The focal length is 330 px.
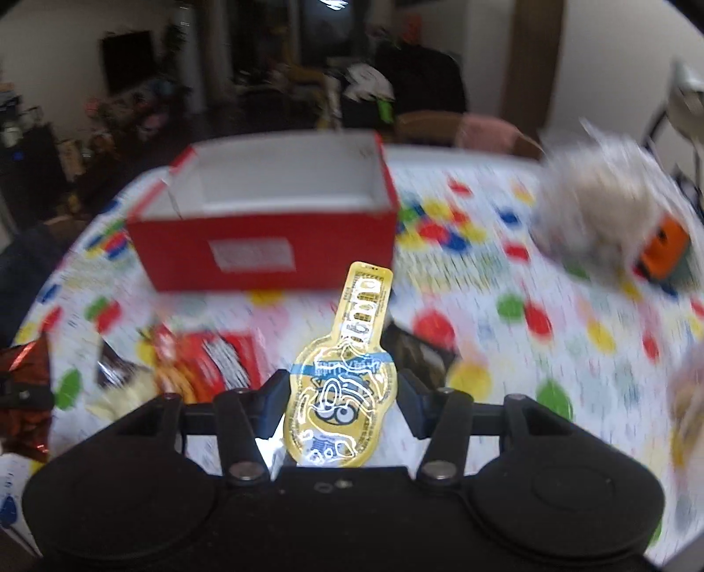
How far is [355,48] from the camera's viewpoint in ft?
11.898

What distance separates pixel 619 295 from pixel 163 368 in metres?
0.537

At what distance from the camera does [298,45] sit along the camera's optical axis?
11.676 ft

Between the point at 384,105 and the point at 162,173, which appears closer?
the point at 162,173

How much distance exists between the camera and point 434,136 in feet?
2.682

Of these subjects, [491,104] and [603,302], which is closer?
[603,302]

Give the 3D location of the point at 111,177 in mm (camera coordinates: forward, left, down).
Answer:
(2292, 2153, -1123)

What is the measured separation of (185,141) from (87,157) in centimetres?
114.1

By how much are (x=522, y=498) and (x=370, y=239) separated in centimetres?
27.0

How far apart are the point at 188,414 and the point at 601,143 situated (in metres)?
0.502

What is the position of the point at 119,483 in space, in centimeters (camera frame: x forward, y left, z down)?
(4.3, 4.2, 3.5)

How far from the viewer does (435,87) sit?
163.1cm

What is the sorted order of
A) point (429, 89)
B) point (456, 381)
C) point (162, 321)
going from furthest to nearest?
point (429, 89)
point (162, 321)
point (456, 381)

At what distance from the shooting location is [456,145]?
32.67 inches

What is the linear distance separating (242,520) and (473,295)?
13.49 inches

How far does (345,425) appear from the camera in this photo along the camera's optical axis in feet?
0.419

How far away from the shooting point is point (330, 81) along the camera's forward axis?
2.214 m

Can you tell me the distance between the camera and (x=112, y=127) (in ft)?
7.442

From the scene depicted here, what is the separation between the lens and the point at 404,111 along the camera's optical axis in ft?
5.662

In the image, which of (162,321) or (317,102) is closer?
(162,321)

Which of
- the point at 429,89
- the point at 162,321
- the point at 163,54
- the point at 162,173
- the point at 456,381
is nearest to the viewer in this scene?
the point at 456,381

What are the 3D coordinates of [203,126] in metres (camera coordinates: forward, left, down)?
(3.221, 1.680, -2.046)

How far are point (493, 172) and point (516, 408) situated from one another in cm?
60.7
